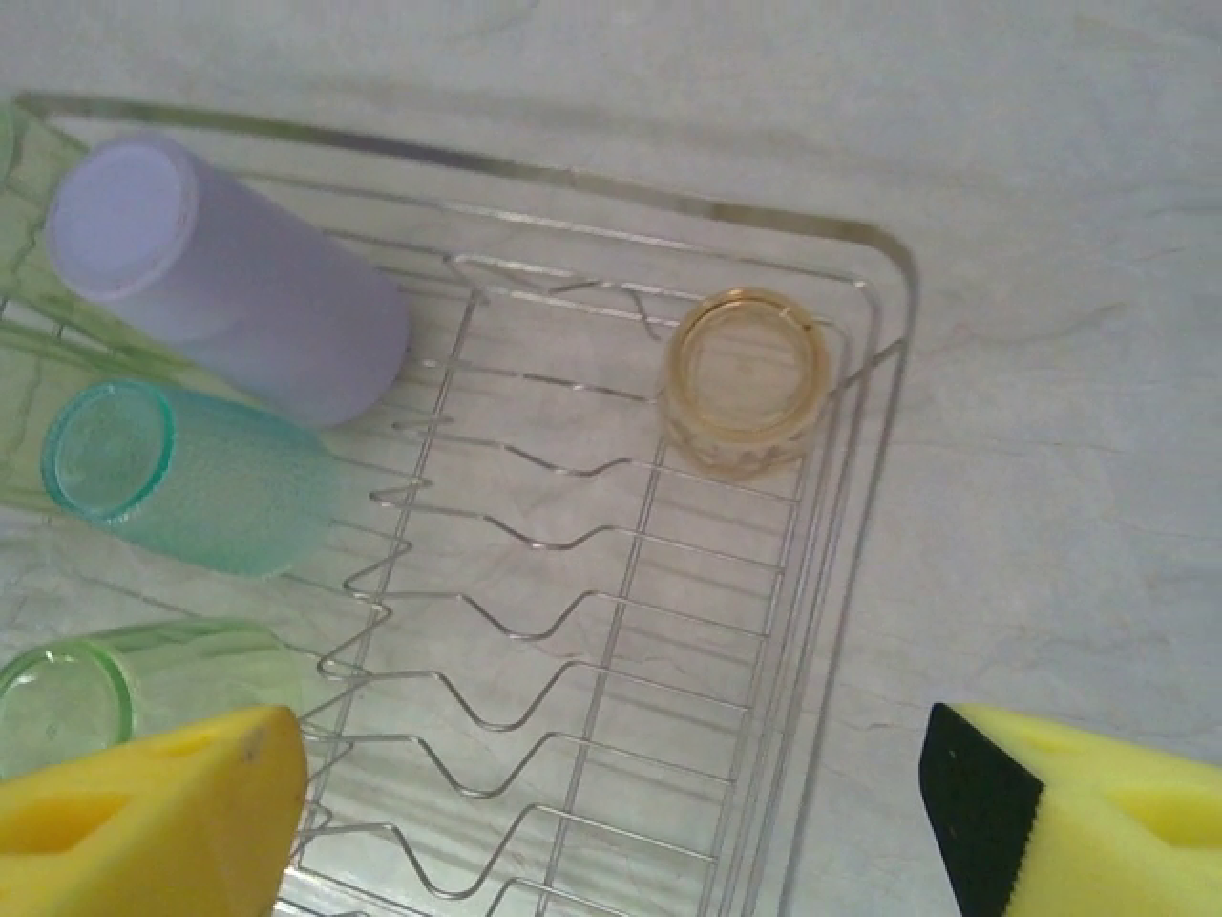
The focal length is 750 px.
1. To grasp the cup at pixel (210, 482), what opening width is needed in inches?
2.5
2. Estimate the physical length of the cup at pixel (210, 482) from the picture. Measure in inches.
4.5
